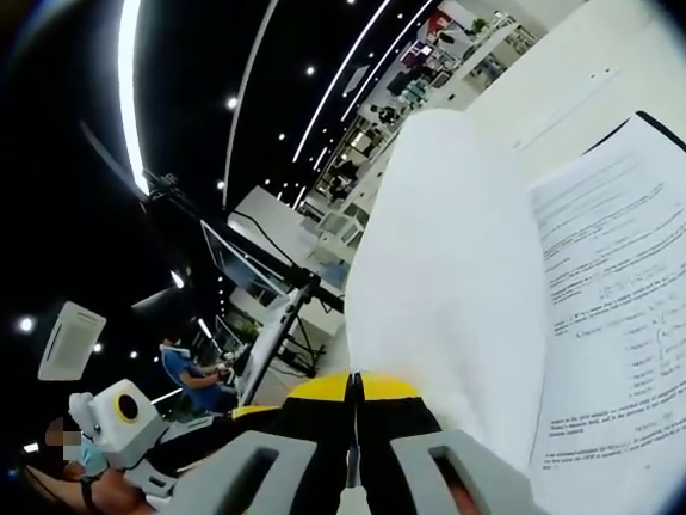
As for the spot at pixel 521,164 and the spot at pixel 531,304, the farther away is the spot at pixel 521,164.
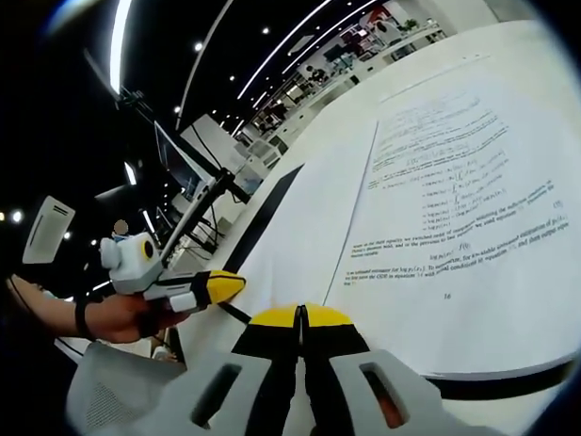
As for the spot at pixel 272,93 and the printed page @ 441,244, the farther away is the spot at pixel 272,93.
